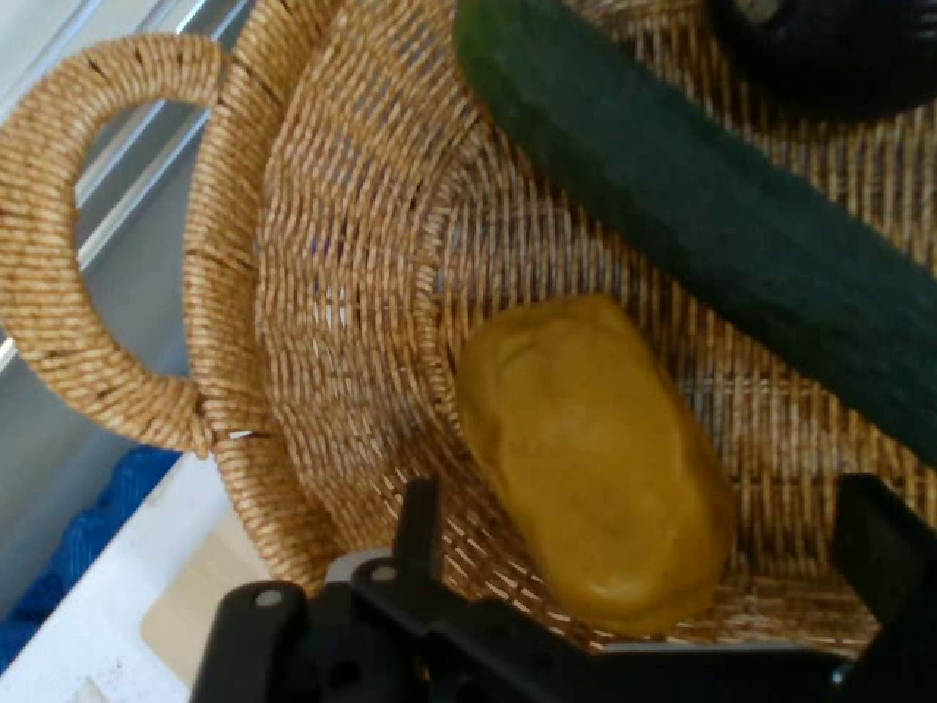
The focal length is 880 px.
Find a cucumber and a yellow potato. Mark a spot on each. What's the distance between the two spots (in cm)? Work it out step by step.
Cucumber: pixel (704, 220), depth ≈ 22.2 cm
Yellow potato: pixel (595, 460), depth ≈ 21.5 cm
Offset in the image plane ≈ 6.6 cm
Depth offset = 22.2 − 21.5 = 0.7 cm
Distance = √(offset in the image plane² + depth offset²) = √(6.6² + 0.7²) = 6.6 cm
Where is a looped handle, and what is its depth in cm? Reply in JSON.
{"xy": [40, 252], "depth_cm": 19.2}
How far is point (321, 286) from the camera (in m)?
0.270
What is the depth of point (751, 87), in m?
0.246
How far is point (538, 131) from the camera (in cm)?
25.1
